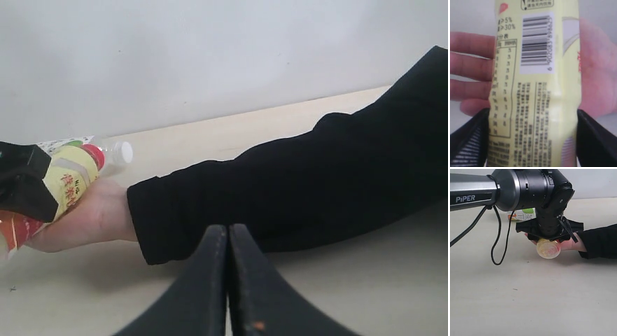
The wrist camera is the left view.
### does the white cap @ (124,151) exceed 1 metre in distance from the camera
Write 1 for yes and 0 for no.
0

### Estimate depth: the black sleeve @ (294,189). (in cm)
29.6 centimetres

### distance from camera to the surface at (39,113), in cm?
67.8 centimetres

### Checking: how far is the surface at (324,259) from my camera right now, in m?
0.333 metres

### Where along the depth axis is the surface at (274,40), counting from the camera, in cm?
63.8 centimetres

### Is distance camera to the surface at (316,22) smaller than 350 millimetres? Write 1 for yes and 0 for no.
0

